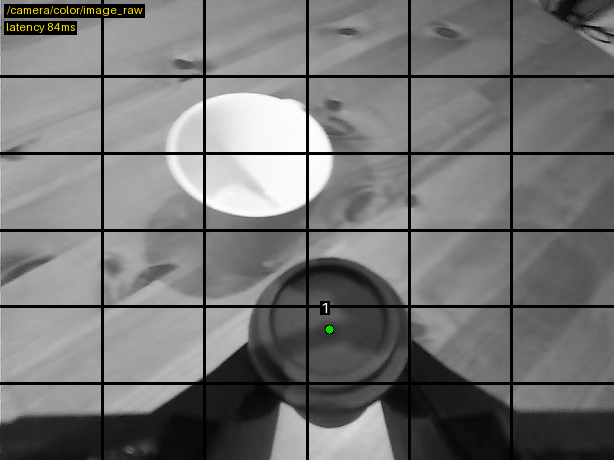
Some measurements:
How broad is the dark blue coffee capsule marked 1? Roughly 4 cm.
